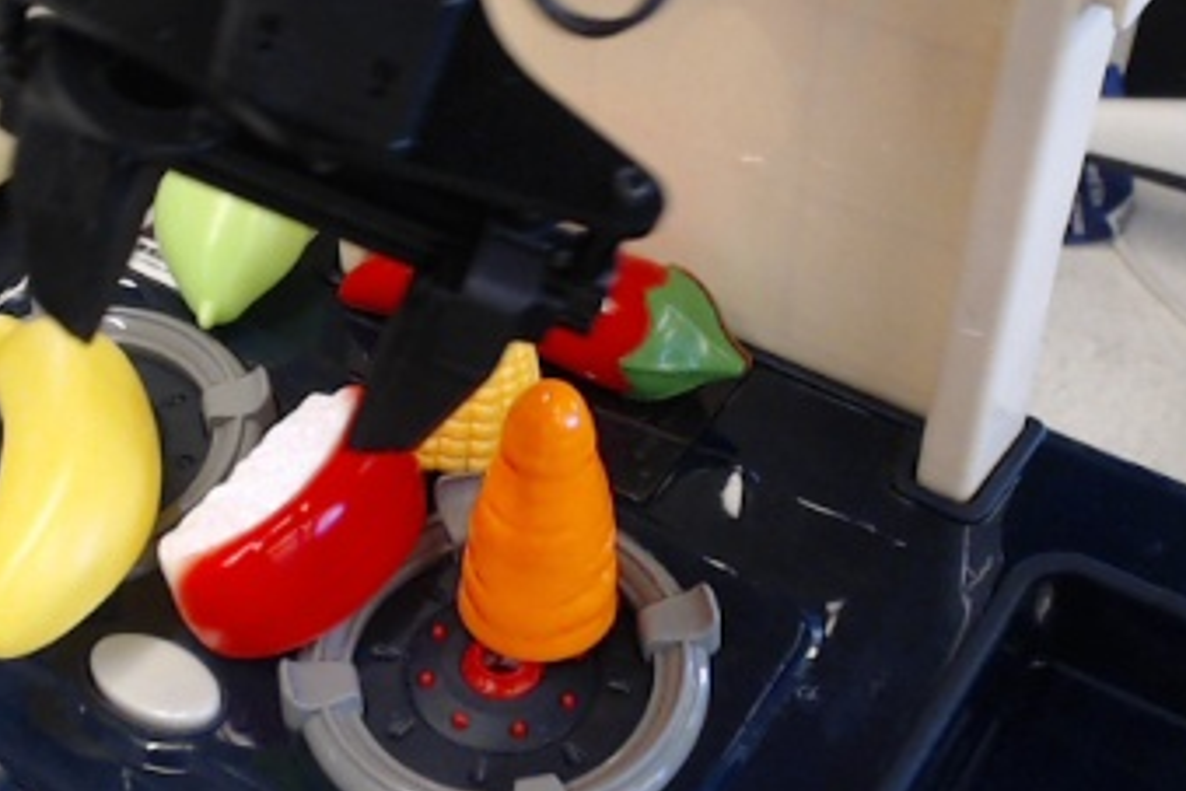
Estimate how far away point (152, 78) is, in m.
0.309
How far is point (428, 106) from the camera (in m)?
0.297
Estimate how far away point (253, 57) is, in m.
0.282
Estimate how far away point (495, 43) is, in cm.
30.8
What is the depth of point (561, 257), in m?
0.313
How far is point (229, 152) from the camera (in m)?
0.306
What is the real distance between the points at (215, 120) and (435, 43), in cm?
5.0
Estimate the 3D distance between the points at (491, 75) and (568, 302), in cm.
3.5
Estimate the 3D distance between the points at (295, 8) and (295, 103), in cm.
1.7
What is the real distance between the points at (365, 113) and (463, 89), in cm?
2.2
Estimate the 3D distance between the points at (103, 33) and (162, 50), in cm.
0.9
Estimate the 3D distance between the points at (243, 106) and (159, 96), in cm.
2.4
